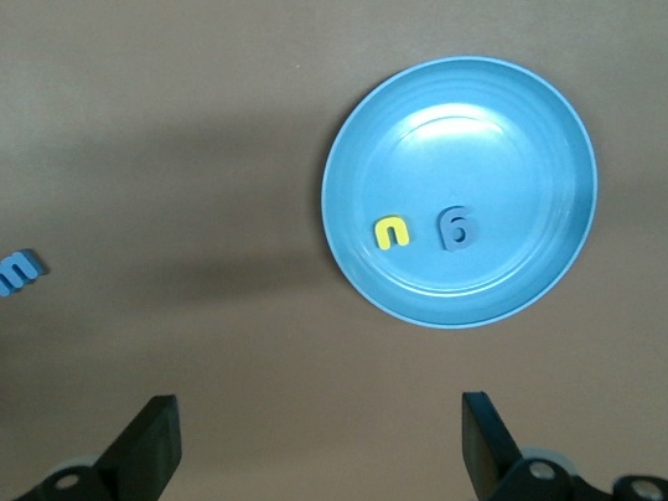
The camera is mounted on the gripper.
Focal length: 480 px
tell me up or down in the wrist image to point at the blue plate at (500, 148)
Use a full sentence. Answer: In the camera picture, the vertical way to aim at the blue plate at (500, 148) is up.
right shift needed to reach the blue plate at (500, 148)? Answer yes or no. Answer: Yes.
Quick check: fingertips to the blue plate at (500, 148), along the approach axis, how far (inches)? Use a full sentence. Answer: The forward offset of the blue plate at (500, 148) from the gripper's fingertips along the gripper's axis is 7.9 inches.
